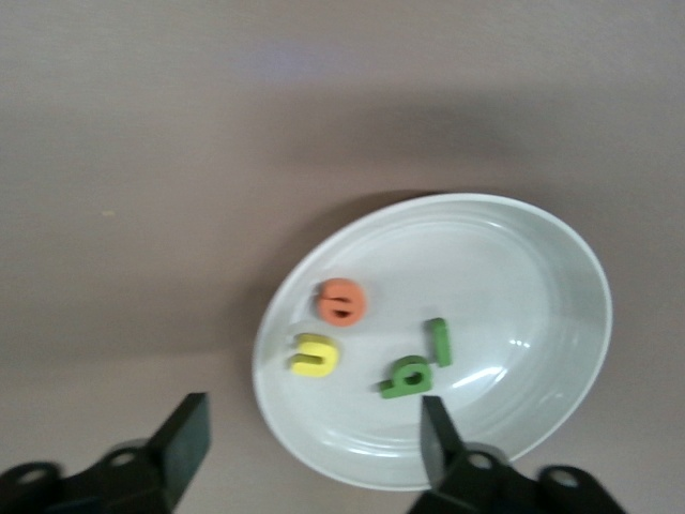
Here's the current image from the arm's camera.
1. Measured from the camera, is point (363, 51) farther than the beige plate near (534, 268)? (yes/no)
no
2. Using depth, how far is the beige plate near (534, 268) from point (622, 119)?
about 3.4 inches
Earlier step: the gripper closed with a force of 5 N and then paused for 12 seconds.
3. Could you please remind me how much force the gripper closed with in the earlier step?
The gripper closed with a force of 5 N.
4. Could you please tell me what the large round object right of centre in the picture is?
A white plate
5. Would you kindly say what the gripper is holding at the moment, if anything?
The gripper's jaws are apart and it isn't holding anything.
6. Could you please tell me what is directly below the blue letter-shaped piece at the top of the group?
The top piece is orange rather than blue, and a yellow letter-shaped piece is below it.
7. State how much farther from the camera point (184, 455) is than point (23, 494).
about 1.3 inches
